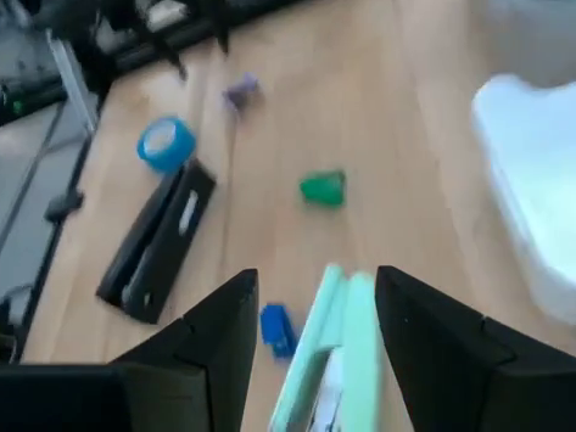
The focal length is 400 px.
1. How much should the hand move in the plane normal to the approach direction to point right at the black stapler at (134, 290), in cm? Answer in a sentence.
It's 13.2 cm left and 12.0 cm down in the gripper's frame.
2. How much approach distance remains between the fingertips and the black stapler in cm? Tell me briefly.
About 19.3 cm along the axis.
